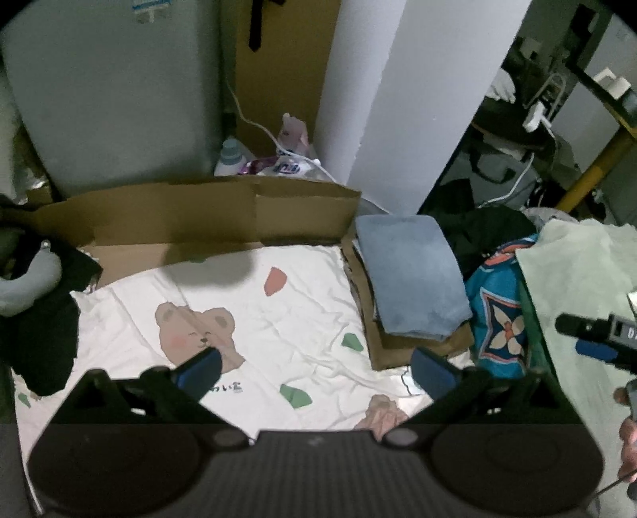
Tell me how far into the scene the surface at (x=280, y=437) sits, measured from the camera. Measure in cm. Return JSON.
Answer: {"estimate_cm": 6.1}
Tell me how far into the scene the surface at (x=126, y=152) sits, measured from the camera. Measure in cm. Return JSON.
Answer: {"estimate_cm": 49.2}
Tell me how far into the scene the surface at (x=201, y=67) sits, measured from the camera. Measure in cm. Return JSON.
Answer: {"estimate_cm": 41.5}
